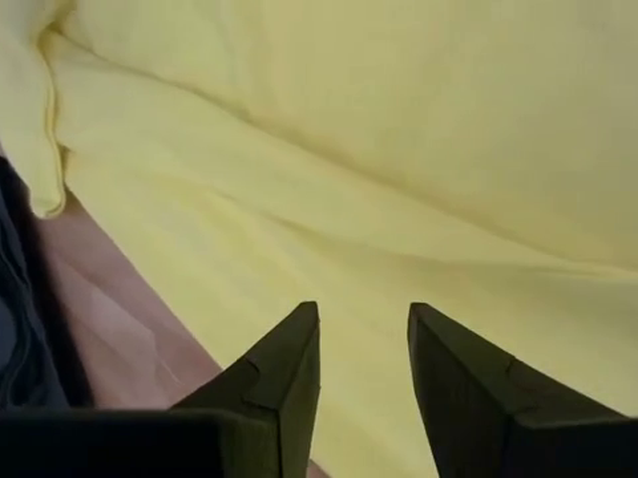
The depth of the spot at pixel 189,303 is 10 inches.
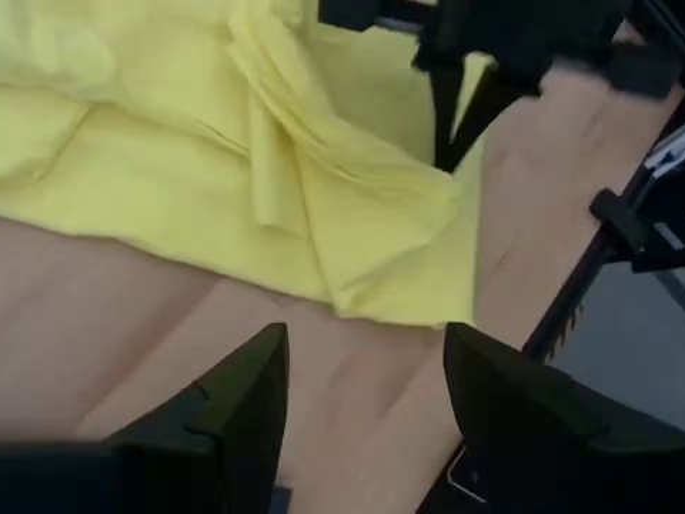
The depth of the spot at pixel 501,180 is 14 inches.
